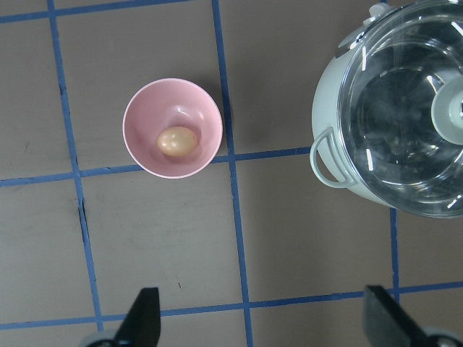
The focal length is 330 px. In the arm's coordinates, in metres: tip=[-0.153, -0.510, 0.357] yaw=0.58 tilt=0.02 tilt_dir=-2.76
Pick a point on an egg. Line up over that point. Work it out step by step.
Egg: at (177, 141)
Where the gripper would land: (245, 188)
Gap right in the image ≈ -0.097 m
Gap up in the image ≈ 0.073 m
Image right, in the arm's axes = (cos(yaw), sin(yaw)) = (cos(0.58), sin(0.58)) = (0.836, 0.548)
Image up, in the arm's axes = (-sin(yaw), cos(yaw)) = (-0.548, 0.836)
Move = gap right × image right + gap up × image up = -0.097 × (0.836, 0.548) + 0.073 × (-0.548, 0.836) = (-0.121, 0.008) m
Target = tip + move = (-0.153, -0.510) + (-0.121, 0.008) = (-0.274, -0.502) m
Length of the move = √((-0.121)² + 0.008²) = 0.121 m
Lined up before the move (within 0.02 m)? 0.121 ≥ 0.02, so no
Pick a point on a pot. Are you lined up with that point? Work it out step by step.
Pot: at (327, 123)
Where the gripper would land: (245, 188)
Gap right in the image ≈ 0.096 m
Gap up in the image ≈ 0.094 m
Image right, in the arm's axes = (cos(yaw), sin(yaw)) = (cos(0.58), sin(0.58)) = (0.836, 0.548)
Image up, in the arm's axes = (-sin(yaw), cos(yaw)) = (-0.548, 0.836)
Move = gap right × image right + gap up × image up = 0.096 × (0.836, 0.548) + 0.094 × (-0.548, 0.836) = (0.029, 0.131) m
Target = tip + move = (-0.153, -0.510) + (0.029, 0.131) = (-0.124, -0.379) m
Length of the move = √(0.029² + 0.131²) = 0.134 m
Lined up (within 0.02 m)? 0.134 ≥ 0.02, so no
